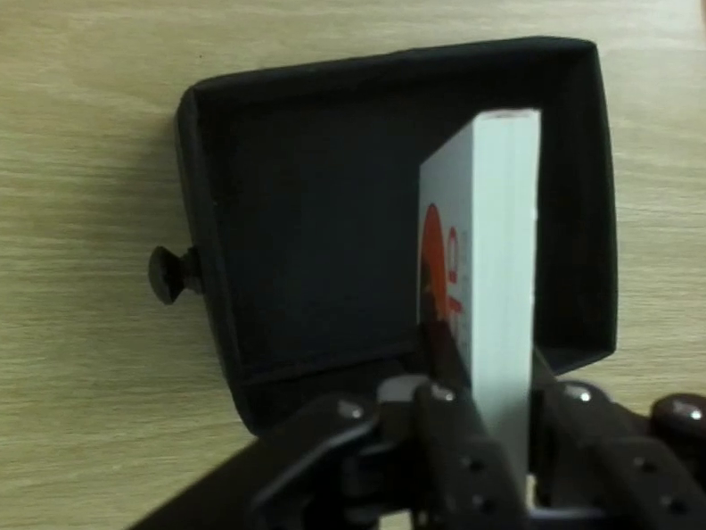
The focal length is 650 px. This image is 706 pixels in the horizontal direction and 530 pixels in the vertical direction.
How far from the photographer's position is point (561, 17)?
1.067 feet

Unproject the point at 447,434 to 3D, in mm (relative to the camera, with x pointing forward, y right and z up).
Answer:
(106, 15, -28)

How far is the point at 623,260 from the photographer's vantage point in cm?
35.4

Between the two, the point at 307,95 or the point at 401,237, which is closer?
the point at 307,95

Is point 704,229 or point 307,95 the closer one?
point 307,95

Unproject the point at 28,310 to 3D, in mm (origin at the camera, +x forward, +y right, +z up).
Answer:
(283, -140, -20)

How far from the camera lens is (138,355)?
0.976ft

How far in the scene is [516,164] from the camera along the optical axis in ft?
0.432

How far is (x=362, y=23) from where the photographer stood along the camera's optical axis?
301mm

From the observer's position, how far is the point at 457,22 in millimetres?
312

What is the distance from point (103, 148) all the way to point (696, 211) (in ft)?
1.008

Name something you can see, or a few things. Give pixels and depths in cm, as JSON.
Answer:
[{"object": "dark knob", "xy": [169, 275], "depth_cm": 27.6}]

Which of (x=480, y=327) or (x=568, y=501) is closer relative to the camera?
(x=568, y=501)

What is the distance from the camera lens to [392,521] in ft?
1.115

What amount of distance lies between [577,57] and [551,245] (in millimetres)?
86

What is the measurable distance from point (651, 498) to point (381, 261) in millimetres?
229

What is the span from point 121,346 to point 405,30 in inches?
7.65

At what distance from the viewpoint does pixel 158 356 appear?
0.984 ft
